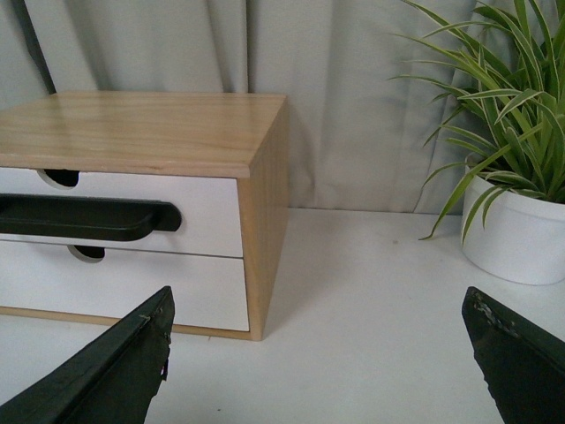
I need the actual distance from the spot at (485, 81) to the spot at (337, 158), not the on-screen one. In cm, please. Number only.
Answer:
23.5
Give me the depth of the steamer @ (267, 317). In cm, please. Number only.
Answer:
Not in the image.
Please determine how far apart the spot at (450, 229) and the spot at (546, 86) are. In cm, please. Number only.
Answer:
24.1
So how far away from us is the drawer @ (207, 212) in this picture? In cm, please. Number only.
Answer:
30.1
